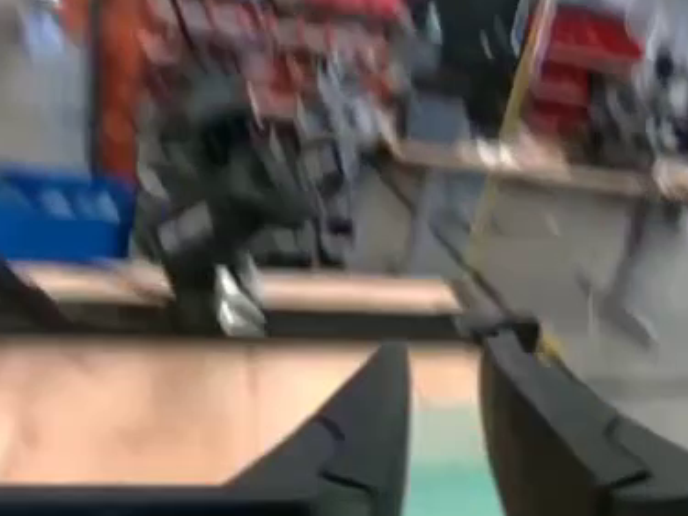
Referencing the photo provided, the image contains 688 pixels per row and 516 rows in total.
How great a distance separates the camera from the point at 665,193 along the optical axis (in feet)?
8.58

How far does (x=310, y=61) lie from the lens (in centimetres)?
239.4

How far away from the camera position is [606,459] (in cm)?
6.1

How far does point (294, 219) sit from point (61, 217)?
6.384ft

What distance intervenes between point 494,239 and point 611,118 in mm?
1566

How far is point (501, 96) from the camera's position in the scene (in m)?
2.67

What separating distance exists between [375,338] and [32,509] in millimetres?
696

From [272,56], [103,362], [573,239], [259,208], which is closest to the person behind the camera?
[259,208]

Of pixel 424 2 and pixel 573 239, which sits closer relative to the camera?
pixel 424 2

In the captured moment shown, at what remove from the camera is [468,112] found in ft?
8.34

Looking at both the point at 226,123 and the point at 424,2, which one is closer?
the point at 226,123

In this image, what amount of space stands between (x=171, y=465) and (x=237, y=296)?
23.4cm

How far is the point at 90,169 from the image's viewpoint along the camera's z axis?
8.931ft

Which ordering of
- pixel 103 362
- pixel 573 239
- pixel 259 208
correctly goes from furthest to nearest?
pixel 573 239, pixel 103 362, pixel 259 208

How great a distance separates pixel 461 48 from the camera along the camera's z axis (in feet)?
9.18

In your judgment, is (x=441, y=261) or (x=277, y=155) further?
(x=441, y=261)

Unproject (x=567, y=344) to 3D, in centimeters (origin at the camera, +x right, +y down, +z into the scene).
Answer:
(109.9, 42.3, 284.3)

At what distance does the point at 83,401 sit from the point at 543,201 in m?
4.72

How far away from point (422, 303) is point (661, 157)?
104.12 inches

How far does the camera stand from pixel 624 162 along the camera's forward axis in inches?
103.27

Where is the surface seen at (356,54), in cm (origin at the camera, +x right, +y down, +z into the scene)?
(5.5, -82.6, 241.2)

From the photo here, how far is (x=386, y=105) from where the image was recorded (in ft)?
8.08

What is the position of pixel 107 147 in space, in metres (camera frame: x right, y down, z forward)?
(-1.016, -0.474, 2.627)
